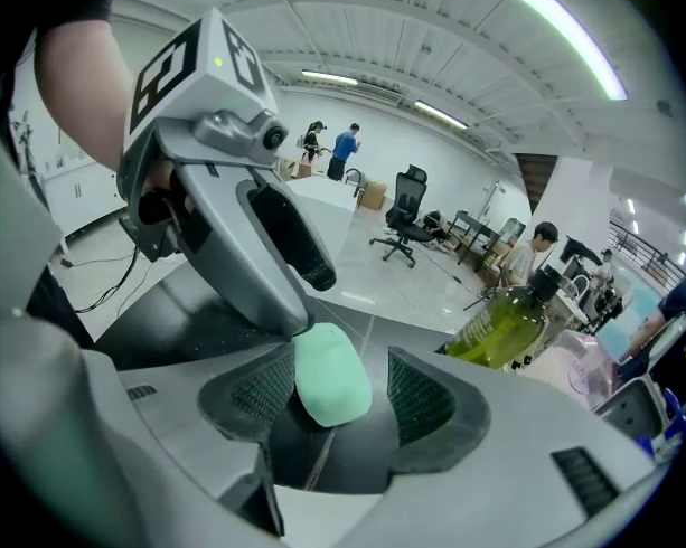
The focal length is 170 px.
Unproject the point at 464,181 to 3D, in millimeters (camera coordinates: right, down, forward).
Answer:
(3470, -2558, 3820)

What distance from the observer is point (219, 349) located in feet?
0.403

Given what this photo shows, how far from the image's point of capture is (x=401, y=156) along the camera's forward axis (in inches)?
150.26

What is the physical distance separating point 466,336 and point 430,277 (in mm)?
2173

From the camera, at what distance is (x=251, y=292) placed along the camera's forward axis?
96 mm

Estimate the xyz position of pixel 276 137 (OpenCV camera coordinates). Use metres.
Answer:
(-0.055, -0.114, 0.112)

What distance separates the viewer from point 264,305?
0.097 metres

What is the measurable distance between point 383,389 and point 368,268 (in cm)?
174.0

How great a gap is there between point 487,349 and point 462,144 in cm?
550.5

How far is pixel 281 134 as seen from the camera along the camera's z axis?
4.42 inches

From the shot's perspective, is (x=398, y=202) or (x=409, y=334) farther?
(x=398, y=202)

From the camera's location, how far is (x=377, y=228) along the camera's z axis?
9.923ft

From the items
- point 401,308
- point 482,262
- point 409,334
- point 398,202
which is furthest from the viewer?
point 482,262

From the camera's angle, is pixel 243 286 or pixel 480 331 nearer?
pixel 243 286

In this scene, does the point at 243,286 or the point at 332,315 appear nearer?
the point at 243,286

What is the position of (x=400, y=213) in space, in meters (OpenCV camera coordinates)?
(0.703, -0.743, 1.952)

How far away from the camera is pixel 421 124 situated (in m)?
3.191

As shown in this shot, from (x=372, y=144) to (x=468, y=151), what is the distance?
8.892 ft

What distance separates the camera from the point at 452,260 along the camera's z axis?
2905mm

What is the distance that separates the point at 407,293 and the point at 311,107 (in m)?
5.177

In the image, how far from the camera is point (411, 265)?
213.4 cm

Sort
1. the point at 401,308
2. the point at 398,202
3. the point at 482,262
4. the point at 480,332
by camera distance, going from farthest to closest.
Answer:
the point at 482,262
the point at 398,202
the point at 401,308
the point at 480,332

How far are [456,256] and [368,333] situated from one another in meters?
3.746
